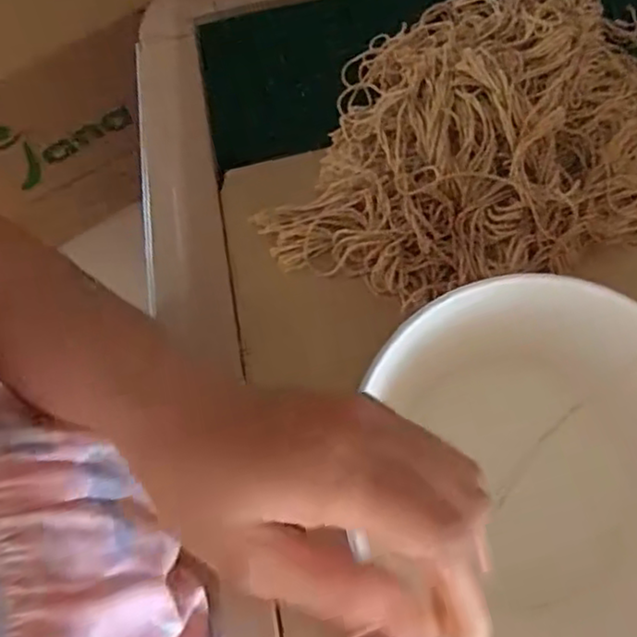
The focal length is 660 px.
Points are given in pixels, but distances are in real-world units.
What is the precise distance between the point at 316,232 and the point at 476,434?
0.553 feet

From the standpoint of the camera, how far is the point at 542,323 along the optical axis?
0.301 meters

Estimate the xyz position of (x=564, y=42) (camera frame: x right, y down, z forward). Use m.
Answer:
(0.168, -0.188, 0.405)

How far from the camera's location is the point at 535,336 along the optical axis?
305 mm

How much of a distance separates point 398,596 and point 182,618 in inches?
7.60

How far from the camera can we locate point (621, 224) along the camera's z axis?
39.3cm

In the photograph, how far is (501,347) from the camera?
1.033ft

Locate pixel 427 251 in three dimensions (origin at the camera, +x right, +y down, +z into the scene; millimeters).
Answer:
(72, -47, 414)

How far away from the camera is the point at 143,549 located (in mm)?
347

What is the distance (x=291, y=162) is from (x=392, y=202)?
9.1 centimetres

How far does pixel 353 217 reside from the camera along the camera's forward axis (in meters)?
0.425

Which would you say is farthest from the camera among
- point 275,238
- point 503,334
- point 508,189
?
point 275,238

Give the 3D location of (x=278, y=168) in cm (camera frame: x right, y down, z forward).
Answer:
(-2.5, -11.0, 45.8)

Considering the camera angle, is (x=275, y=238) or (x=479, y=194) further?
(x=275, y=238)

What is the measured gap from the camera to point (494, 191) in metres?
0.395

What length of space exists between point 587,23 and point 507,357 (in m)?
0.264

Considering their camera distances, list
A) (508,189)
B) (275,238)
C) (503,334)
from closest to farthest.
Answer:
(503,334) → (508,189) → (275,238)

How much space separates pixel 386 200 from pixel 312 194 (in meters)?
0.061

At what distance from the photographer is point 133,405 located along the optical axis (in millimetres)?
479

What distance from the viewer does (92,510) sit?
0.313 metres

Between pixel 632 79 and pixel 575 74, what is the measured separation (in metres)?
0.046
